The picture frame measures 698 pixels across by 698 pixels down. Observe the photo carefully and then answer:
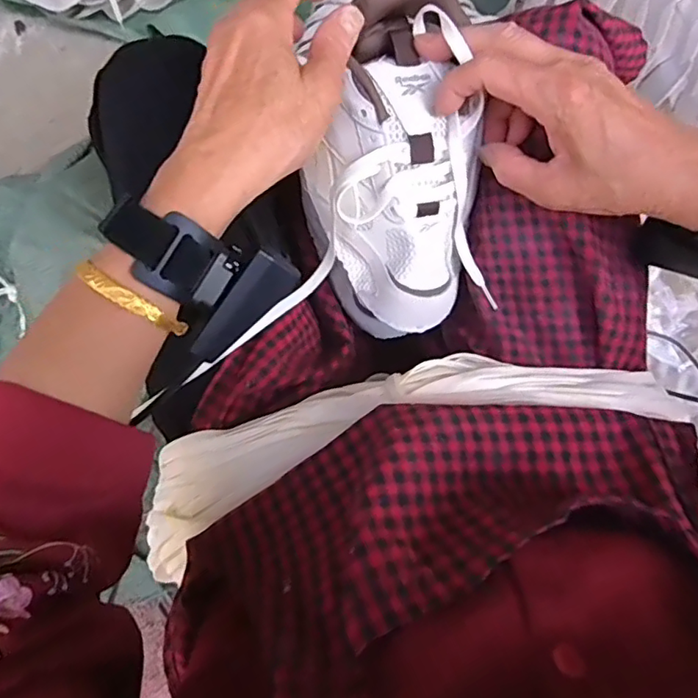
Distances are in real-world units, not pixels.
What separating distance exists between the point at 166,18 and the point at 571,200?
0.80 m

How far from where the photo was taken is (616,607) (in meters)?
0.22

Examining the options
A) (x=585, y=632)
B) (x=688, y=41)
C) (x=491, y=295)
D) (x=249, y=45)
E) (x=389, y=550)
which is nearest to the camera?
(x=585, y=632)

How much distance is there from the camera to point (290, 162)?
27.4 cm

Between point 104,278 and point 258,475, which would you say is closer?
point 104,278

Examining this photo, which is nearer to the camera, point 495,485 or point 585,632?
point 585,632

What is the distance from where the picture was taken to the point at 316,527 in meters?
0.28

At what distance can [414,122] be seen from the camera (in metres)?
0.33

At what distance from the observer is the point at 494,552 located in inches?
9.28

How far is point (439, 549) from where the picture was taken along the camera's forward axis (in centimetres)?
25.1

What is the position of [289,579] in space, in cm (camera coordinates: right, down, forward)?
(-2.7, 10.5, 26.1)

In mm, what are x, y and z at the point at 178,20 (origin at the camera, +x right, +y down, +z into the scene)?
(-266, -512, 841)

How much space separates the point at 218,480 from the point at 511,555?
7.49 inches

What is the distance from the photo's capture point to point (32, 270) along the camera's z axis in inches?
21.93

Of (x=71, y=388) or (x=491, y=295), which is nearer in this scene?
(x=71, y=388)

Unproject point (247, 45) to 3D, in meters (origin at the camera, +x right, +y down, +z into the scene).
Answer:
(-0.050, -0.150, 0.267)

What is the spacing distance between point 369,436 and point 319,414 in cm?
5.6

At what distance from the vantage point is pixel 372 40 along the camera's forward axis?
32.9 centimetres

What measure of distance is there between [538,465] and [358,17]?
0.26 meters

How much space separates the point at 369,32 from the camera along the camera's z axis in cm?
33.4

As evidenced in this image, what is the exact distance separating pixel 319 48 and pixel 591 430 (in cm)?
25.5

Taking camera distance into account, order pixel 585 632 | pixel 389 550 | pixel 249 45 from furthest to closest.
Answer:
pixel 249 45 → pixel 389 550 → pixel 585 632

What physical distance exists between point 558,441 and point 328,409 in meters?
0.14
